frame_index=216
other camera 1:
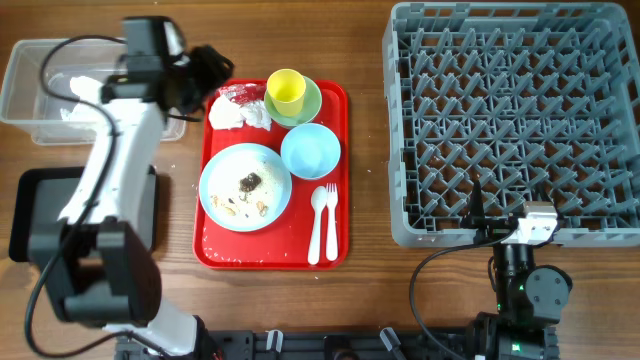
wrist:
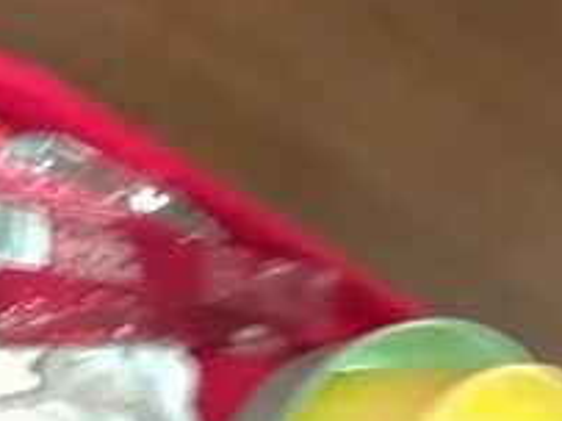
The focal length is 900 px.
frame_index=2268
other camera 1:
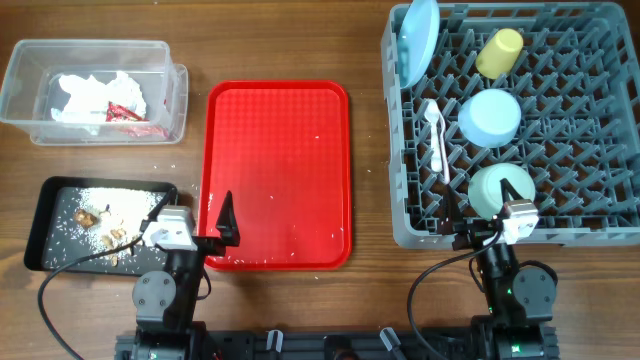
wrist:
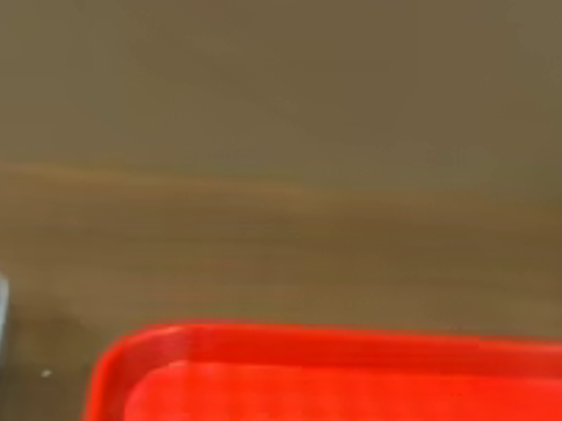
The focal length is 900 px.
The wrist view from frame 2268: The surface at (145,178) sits 0.609 meters from the camera.
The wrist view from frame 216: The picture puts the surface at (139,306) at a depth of 0.232 meters.
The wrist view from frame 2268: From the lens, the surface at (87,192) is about 0.576 meters away.
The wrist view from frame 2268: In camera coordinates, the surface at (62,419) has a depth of 0.378 meters.
